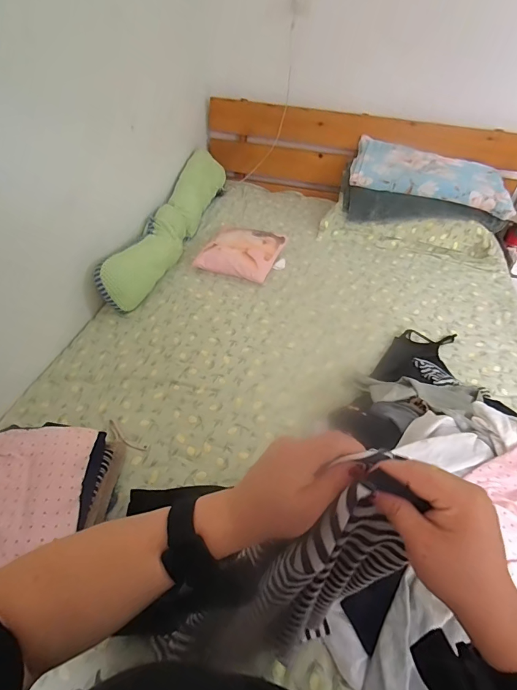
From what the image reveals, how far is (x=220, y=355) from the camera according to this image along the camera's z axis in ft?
3.884

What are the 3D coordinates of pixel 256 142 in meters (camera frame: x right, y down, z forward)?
(-0.008, -0.995, 1.871)

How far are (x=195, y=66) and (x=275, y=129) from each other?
1.752 feet

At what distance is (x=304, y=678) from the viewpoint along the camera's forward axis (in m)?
0.657

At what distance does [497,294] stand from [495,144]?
2.221 feet

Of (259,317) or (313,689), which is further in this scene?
(259,317)

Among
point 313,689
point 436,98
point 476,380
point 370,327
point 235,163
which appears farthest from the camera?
point 235,163

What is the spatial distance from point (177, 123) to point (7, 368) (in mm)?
1467

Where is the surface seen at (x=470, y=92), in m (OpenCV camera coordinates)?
(0.914, -1.085, 1.640)

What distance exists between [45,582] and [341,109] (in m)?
2.002

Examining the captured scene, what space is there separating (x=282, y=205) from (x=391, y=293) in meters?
0.747

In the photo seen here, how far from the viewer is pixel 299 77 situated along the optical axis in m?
1.618

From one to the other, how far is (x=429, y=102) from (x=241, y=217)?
0.979 m

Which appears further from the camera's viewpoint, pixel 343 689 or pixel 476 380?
pixel 476 380

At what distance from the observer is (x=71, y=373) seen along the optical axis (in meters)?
1.132

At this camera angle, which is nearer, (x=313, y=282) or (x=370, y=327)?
(x=370, y=327)

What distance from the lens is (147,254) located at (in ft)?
4.500

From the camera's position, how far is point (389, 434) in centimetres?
86.7

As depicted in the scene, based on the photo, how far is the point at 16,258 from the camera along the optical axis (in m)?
1.076

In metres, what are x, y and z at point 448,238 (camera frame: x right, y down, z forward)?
(0.784, -0.440, 1.576)

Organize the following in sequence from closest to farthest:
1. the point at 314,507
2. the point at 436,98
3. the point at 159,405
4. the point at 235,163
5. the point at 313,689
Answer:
the point at 314,507
the point at 313,689
the point at 159,405
the point at 436,98
the point at 235,163

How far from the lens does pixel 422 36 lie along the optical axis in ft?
5.129

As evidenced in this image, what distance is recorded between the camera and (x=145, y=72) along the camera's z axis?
1678 mm
